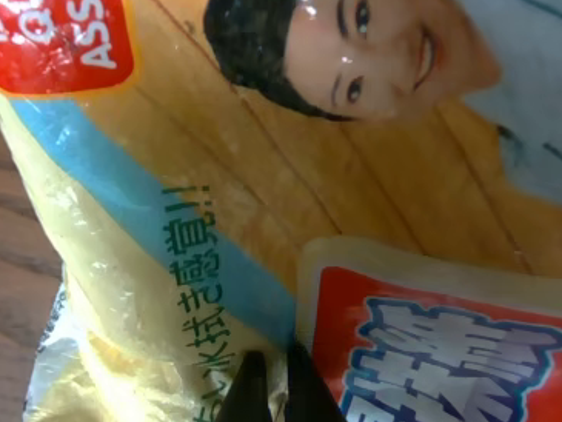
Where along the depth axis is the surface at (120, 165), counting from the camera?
8.3 centimetres
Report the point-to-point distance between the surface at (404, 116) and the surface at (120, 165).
4.8 centimetres
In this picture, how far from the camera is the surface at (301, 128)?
8.5 centimetres
